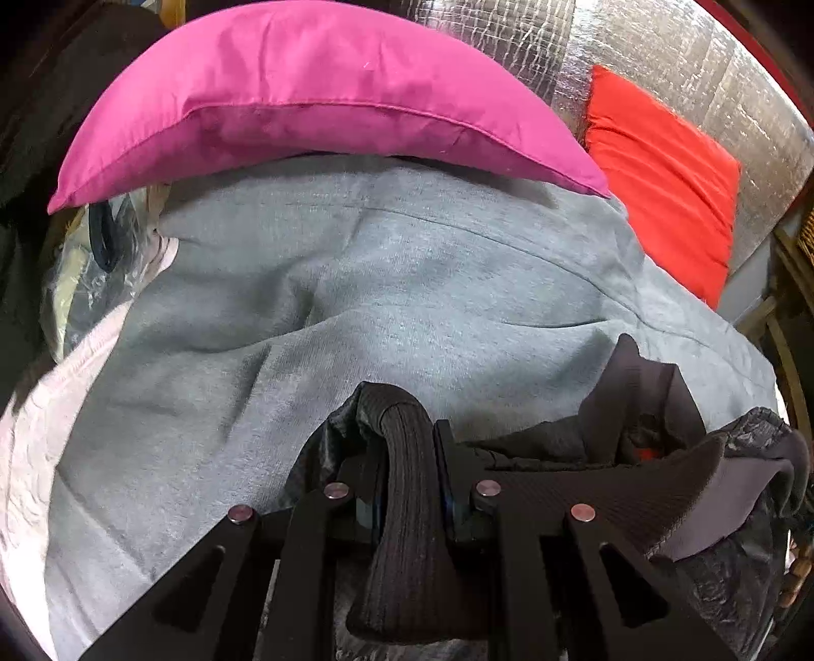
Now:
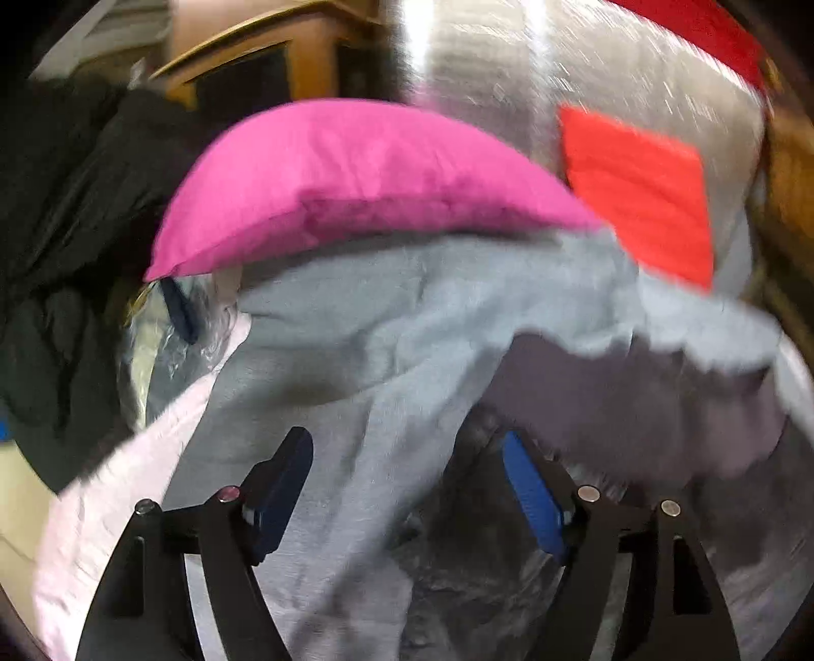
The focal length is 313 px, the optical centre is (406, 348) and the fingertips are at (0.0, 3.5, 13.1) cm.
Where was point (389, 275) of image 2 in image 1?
[322, 204]
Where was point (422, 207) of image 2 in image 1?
[353, 120]
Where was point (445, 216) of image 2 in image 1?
[389, 136]
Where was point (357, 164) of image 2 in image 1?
[267, 63]
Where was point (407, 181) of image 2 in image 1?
[333, 83]
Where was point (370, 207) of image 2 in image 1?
[278, 116]
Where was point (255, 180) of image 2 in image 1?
[151, 91]
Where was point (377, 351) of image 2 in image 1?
[291, 294]
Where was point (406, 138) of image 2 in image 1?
[345, 31]
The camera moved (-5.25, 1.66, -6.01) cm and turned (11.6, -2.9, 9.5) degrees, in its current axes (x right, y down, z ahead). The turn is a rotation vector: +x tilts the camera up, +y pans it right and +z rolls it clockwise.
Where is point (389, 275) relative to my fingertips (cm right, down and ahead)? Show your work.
Match in image 1: (322, 204)
Lens distortion: too large to triangulate
Depth by eye ~ 30.3 cm
Right of the camera = (x - centre x) * depth / focal length = (389 - 406) * 30.3 / 313 = -1.6 cm
Down from the camera = (y - centre y) * depth / focal length = (275 - 348) * 30.3 / 313 = -7.1 cm
From the fingertips = (right, down, depth) - fingertips = (-1.6, -7.1, 30.3) - (0.0, 3.5, 13.1) = (-1.6, -10.6, 17.2) cm
Between the fingers? no
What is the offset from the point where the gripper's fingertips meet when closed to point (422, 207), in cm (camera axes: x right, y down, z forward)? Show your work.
Match in image 1: (353, 120)
Lens distortion: too large to triangulate
Depth by eye ~ 21.5 cm
Right of the camera ~ 1.2 cm
Down from the camera ~ -10.5 cm
From the fingertips = (right, down, depth) - fingertips = (1.2, -10.5, 21.5) - (0.0, 3.5, 13.1) = (1.2, -14.0, 8.4) cm
Between the fingers? no
